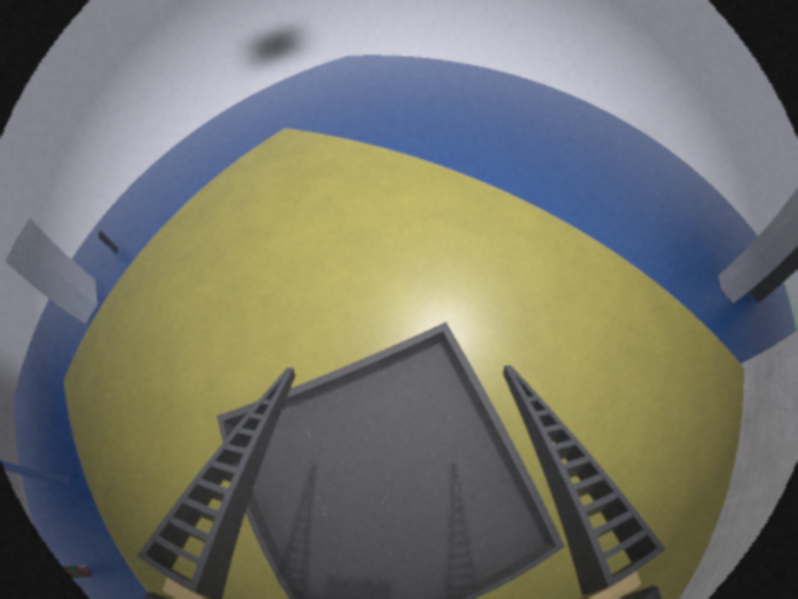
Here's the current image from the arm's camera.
Operator question: how far should I jog the arm left/right and up/down to center on the tray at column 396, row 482? Answer in mm. Answer in JSON. Use signs: + is right and down.
Answer: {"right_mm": -2, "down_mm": 145}
Q: how far are the fingertips from the surface at column 245, row 328? Answer in mm. Answer in JSON.
Answer: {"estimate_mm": 242}
How much more must the gripper move forward for its fingers to be level with the surface at column 547, row 326? Answer in mm. Answer in JSON.
Answer: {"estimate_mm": 127}
State the lateral offset of the surface at column 547, row 326 with respect to the gripper tips. Answer in mm. Answer in JSON. Use signs: + is right.
Answer: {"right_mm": 165}
Determine the left-right offset of the surface at column 220, row 280 from the fingertips. Answer in mm. Answer in JSON. Count right as positive.
Answer: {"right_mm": -252}
